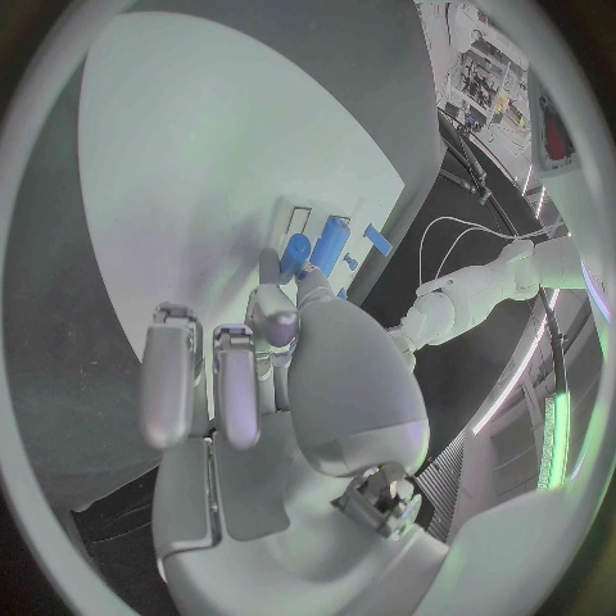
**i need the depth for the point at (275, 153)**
Approximately 8.7 cm

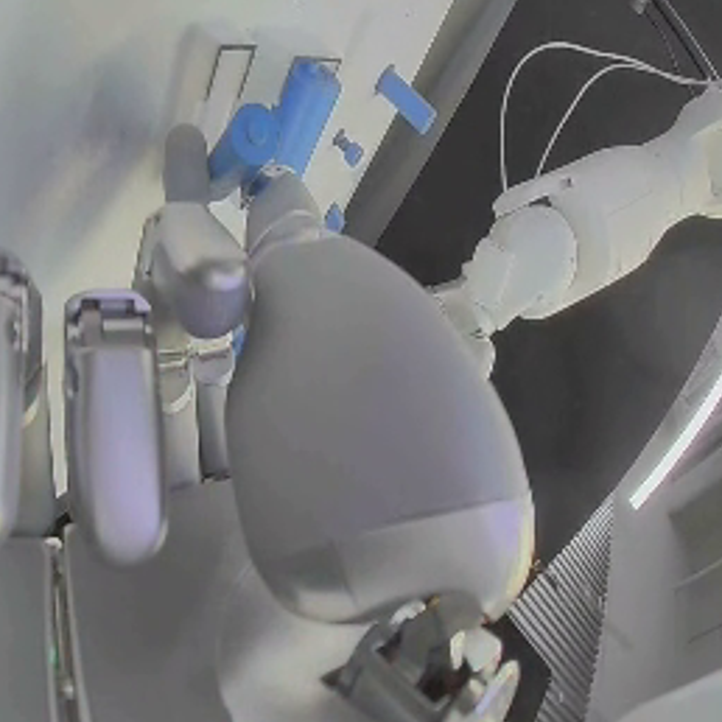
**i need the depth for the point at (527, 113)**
Approximately 60.0 cm

